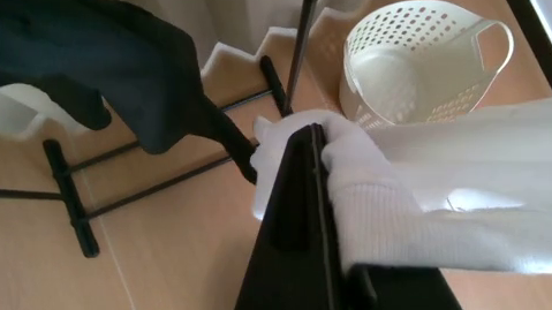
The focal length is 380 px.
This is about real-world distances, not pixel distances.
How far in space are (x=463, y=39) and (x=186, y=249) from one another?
3.462 ft

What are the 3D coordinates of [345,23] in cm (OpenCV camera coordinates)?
(24.7, -47.2, 133.0)

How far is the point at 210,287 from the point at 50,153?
65.6 cm

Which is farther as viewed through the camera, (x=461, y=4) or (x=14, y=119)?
(x=461, y=4)

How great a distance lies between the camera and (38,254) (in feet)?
3.903

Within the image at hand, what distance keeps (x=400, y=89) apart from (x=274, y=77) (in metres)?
0.438

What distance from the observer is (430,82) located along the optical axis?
4.051ft

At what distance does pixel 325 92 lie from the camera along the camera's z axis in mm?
1282

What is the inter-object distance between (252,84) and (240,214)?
1.438ft

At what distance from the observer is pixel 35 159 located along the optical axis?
122.4cm

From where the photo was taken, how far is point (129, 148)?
1235mm

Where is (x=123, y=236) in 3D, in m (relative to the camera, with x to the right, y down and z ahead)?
(-0.478, 0.257, 1.204)

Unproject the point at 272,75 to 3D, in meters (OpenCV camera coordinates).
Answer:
(-0.012, -0.269, 1.266)

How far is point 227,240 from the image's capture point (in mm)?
1205

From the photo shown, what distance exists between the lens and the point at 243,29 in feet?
3.764

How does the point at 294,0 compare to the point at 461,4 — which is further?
the point at 461,4

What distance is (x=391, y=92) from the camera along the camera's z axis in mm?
1282

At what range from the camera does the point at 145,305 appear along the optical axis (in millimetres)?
1173

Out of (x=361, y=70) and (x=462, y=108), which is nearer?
(x=462, y=108)

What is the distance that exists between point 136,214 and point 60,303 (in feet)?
1.115

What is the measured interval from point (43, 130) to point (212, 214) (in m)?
0.604
